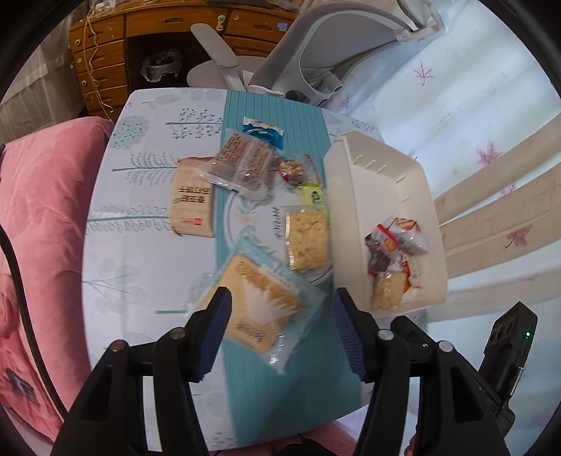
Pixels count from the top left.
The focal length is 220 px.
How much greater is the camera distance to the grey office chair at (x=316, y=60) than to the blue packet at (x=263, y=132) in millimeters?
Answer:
112mm
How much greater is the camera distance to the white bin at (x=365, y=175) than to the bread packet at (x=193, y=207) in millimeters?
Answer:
158mm
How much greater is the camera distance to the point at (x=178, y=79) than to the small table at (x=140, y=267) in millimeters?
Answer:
775mm
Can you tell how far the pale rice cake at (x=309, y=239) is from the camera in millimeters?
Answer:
299mm
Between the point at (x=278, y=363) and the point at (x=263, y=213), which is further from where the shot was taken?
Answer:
the point at (x=263, y=213)
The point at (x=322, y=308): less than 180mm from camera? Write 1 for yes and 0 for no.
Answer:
0
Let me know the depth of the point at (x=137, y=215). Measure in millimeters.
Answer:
258mm
